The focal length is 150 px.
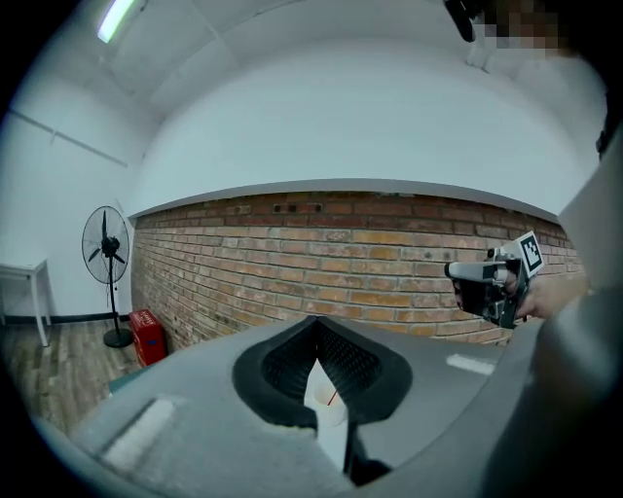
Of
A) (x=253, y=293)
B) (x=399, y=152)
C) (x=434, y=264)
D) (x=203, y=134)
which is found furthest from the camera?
(x=203, y=134)

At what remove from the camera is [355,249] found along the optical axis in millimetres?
551

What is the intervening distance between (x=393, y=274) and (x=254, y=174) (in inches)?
26.53

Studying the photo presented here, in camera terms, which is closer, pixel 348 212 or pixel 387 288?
pixel 387 288

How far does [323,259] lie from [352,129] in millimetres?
521

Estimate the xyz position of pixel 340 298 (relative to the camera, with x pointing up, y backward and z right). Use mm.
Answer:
(-195, -542, 107)

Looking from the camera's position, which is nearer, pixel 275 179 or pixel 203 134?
pixel 275 179

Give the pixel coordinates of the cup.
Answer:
(324, 401)

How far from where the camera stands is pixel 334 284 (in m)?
0.555

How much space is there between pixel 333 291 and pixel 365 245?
8.49 inches

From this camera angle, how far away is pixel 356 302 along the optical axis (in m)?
0.525

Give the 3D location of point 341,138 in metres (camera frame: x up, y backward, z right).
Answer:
(0.406, -0.468, 0.107)

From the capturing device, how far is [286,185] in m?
0.533

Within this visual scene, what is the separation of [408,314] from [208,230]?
1.080m

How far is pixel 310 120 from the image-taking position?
1.688ft

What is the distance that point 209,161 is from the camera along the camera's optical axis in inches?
25.44

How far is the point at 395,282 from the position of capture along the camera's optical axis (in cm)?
49.8

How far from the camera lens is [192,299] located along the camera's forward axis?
749 millimetres
